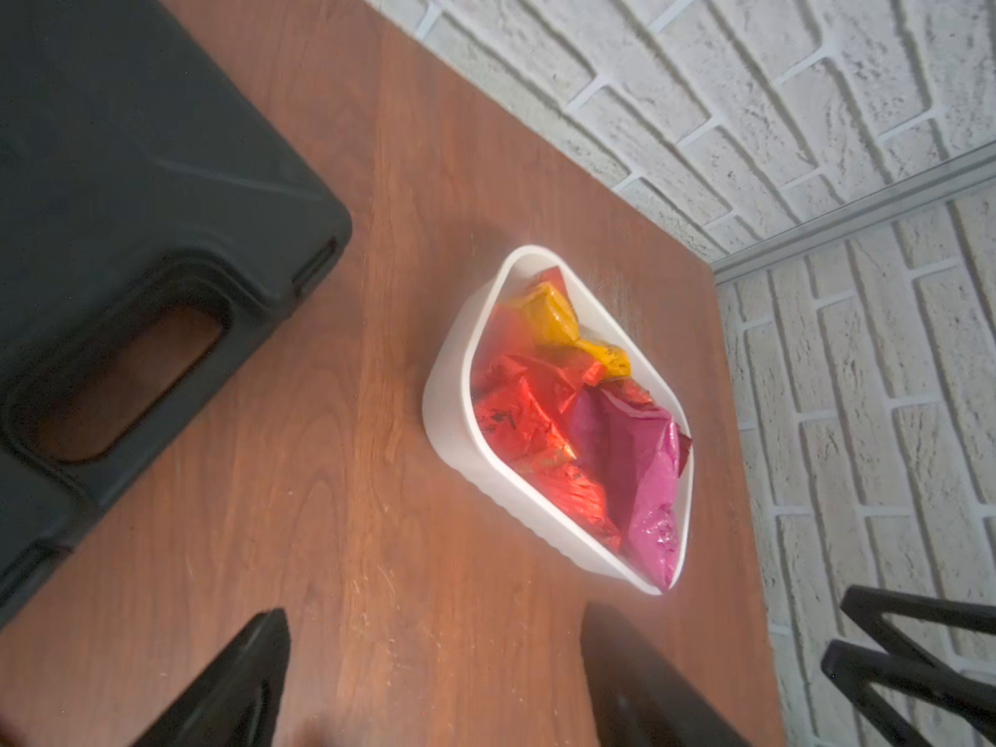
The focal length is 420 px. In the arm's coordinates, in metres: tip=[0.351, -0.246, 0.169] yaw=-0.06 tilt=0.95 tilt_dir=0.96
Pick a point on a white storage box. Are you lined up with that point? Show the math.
White storage box: pixel (451, 414)
Going straight down, the gripper lands at: (261, 567)
Gap right in the image: about 0.086 m
Gap up in the image: about 0.076 m
Image right, in the arm's axes = (cos(yaw), sin(yaw)) = (cos(-0.06), sin(-0.06)) = (0.998, -0.060)
Image up, in the arm's axes = (-sin(yaw), cos(yaw)) = (0.060, 0.998)
Move = gap right * image right + gap up * image up = 0.086 * (0.998, -0.060) + 0.076 * (0.060, 0.998) = (0.090, 0.071) m
Target = tip + move = (0.351, -0.246) + (0.090, 0.071) = (0.441, -0.175) m
Distance to move = sqrt(0.090^2 + 0.071^2) = 0.115 m
Lined up (within 0.02 m)? 0.115 >= 0.02, so no
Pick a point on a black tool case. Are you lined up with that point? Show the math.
Black tool case: pixel (43, 259)
Going straight down, the gripper lands at: (261, 567)
Gap right in the image: about -0.097 m
Gap up in the image: about 0.101 m
Image right, in the arm's axes = (cos(yaw), sin(yaw)) = (cos(-0.06), sin(-0.06)) = (0.998, -0.060)
Image up, in the arm's axes = (-sin(yaw), cos(yaw)) = (0.060, 0.998)
Move = gap right * image right + gap up * image up = -0.097 * (0.998, -0.060) + 0.101 * (0.060, 0.998) = (-0.091, 0.107) m
Target = tip + move = (0.351, -0.246) + (-0.091, 0.107) = (0.260, -0.139) m
Distance to move = sqrt((-0.091)^2 + 0.107^2) = 0.140 m
Lined up (within 0.02 m)? 0.140 >= 0.02, so no
